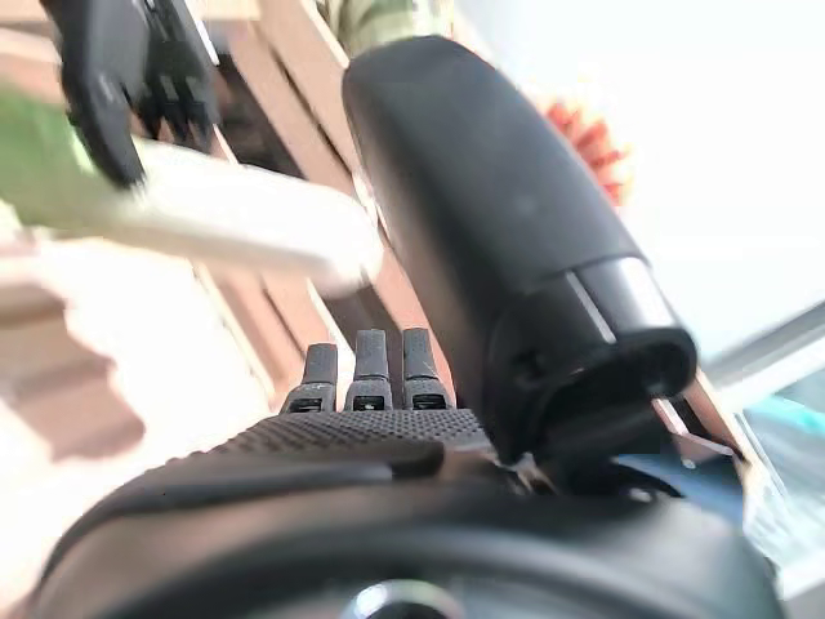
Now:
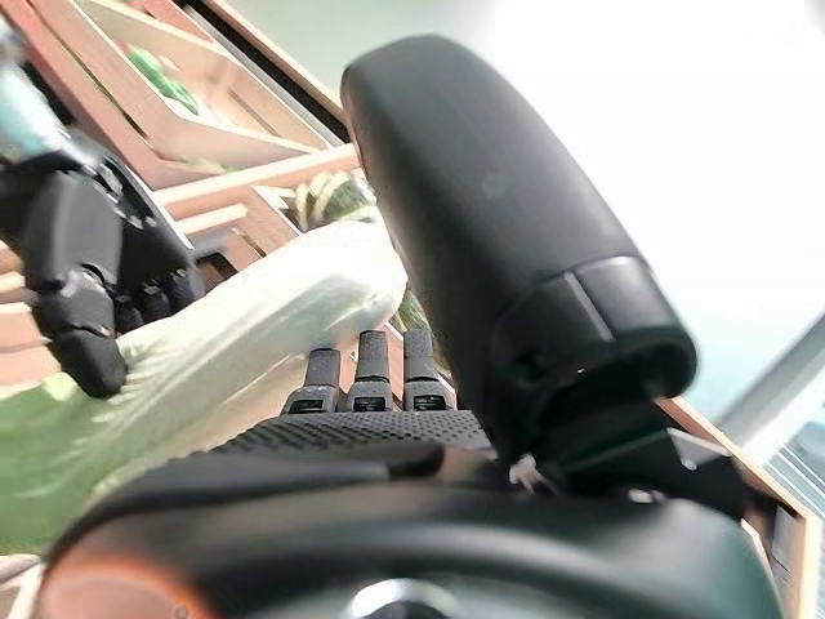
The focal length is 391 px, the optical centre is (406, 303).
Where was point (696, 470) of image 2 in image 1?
on the gripper
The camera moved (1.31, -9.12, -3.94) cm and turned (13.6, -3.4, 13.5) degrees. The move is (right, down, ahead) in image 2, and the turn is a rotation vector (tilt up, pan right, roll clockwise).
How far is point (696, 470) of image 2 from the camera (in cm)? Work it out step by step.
Same point in image 1: it moves with the camera, so can't triangulate
Depth by eye ≈ 5.5 cm
